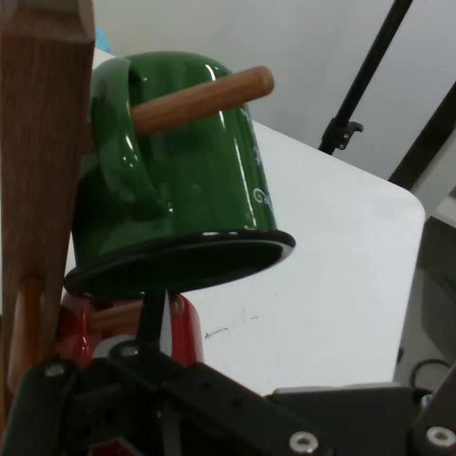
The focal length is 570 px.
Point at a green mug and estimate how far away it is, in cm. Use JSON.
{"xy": [174, 218], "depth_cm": 18.3}
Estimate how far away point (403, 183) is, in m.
1.458
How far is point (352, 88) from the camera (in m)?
0.728
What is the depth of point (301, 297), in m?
0.495
